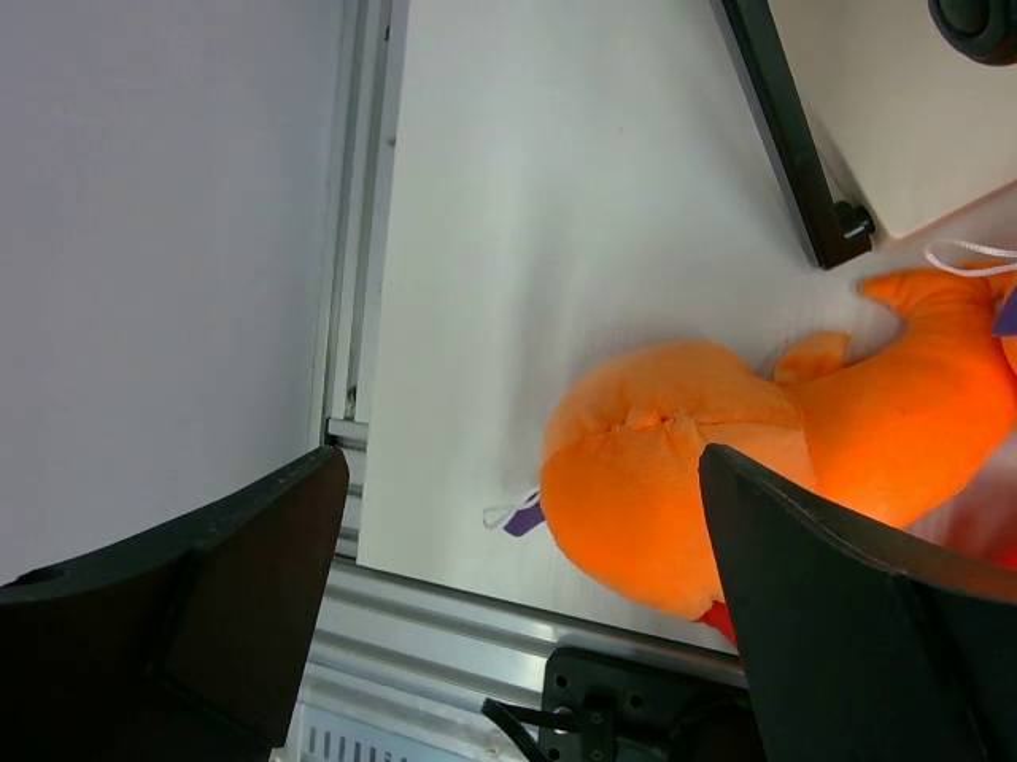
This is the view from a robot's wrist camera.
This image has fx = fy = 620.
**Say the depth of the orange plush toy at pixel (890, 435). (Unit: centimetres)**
Its depth is about 22.6 centimeters.

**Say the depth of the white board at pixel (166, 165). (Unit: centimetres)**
The white board at pixel (166, 165) sits about 32.4 centimeters away.

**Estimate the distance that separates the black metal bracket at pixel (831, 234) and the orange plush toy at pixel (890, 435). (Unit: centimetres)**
~9.4 centimeters

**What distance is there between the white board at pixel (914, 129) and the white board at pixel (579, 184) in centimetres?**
They're about 15.4 centimeters apart.

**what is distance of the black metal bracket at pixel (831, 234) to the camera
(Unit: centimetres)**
Depth: 26.8 centimeters.

